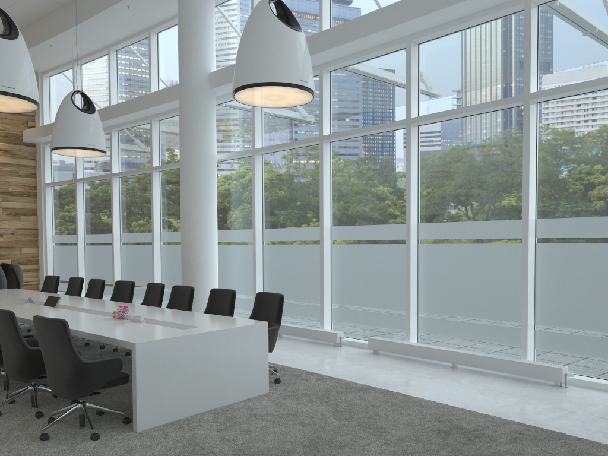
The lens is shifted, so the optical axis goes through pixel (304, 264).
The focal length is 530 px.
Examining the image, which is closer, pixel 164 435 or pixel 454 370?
pixel 164 435

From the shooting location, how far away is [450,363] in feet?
21.9

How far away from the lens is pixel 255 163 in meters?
9.22

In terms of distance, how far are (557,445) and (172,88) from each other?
8967 millimetres

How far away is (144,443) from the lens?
4.02 m

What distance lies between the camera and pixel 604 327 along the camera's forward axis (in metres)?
5.55

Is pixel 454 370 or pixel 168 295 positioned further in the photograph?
pixel 168 295

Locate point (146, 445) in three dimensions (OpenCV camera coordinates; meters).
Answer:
(-1.19, 1.37, 3.98)

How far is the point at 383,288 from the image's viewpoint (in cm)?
762

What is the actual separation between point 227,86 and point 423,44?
3.65 meters

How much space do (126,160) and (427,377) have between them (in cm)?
912

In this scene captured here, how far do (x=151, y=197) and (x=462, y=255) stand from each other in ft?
24.4

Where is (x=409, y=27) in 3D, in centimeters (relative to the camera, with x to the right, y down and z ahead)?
(135, -303, 672)

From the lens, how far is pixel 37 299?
7.68m

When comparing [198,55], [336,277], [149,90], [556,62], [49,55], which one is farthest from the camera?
[49,55]

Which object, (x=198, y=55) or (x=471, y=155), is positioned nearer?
(x=471, y=155)

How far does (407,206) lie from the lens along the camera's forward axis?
7.10 meters

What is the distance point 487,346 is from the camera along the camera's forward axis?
257 inches

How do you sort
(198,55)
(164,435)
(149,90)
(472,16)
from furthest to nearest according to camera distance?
(149,90) > (198,55) > (472,16) > (164,435)

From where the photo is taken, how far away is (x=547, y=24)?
589cm

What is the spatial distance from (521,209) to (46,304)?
20.5 feet

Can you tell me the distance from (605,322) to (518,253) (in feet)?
3.89

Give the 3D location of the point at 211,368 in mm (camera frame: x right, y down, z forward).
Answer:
(-850, 950, 4814)
